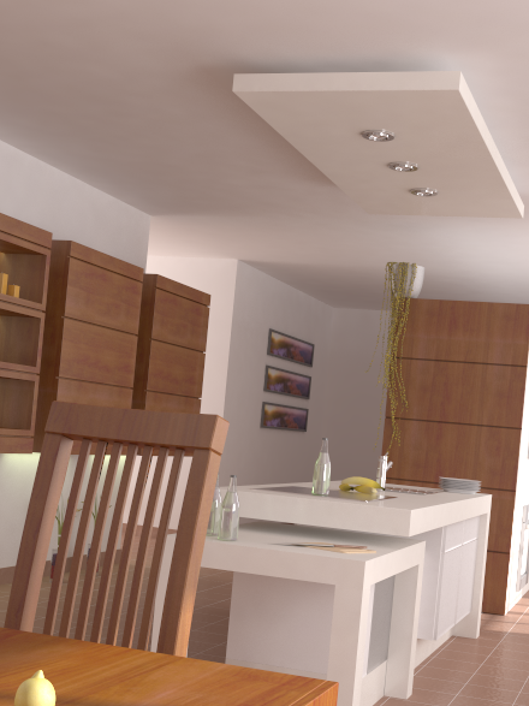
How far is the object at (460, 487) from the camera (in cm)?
587.3
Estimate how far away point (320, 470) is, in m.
4.258
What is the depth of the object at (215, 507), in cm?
387.7
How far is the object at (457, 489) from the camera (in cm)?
587.3
